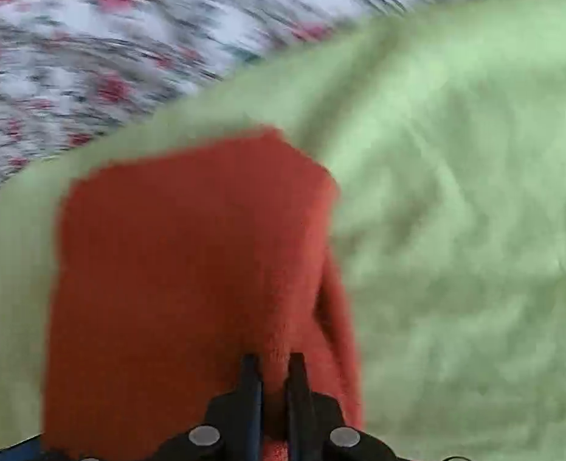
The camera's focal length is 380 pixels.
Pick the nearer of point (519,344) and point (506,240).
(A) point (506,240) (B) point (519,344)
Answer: (B)
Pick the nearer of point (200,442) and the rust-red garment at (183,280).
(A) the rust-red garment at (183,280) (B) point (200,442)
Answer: (B)
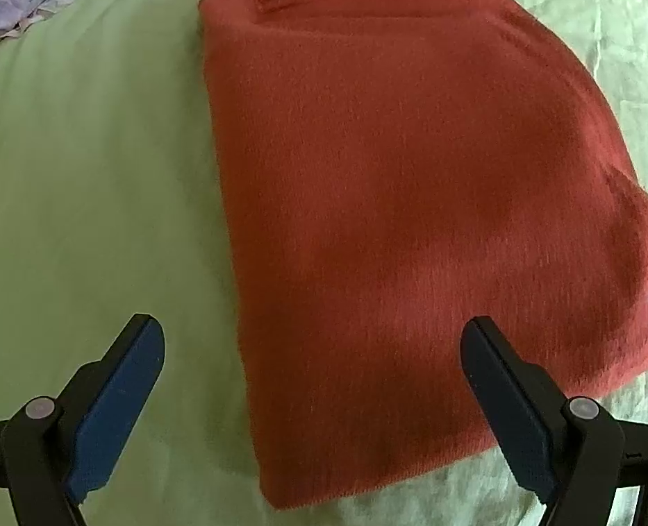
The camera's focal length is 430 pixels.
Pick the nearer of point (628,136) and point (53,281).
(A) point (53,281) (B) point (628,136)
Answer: (A)
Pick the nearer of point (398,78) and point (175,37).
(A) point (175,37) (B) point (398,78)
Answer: (B)
